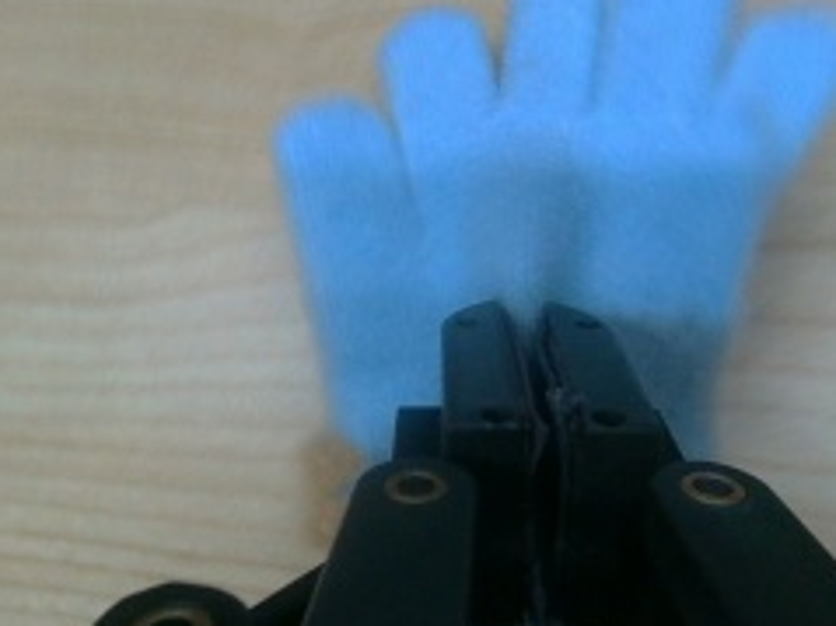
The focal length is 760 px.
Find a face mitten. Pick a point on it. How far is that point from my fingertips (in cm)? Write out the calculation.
Where the fingertips would meet: at (503, 379), depth ~ 11.2 cm
Face mitten: at (571, 176), depth ~ 12.5 cm
Forward = object depth - fingertip depth = 12.5 - 11.2 = 1.3 cm
Right of the fingertips ~ 1.2 cm
Down from the fingertips ~ -3.3 cm
Straight-line distance = sqrt(forward**2 + right**2 + down**2) = sqrt(1.3**2 + 1.2**2 + (-3.3)**2) = 3.7 cm
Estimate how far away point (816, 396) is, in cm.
11.9
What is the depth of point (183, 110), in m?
0.17
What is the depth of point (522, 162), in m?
0.13
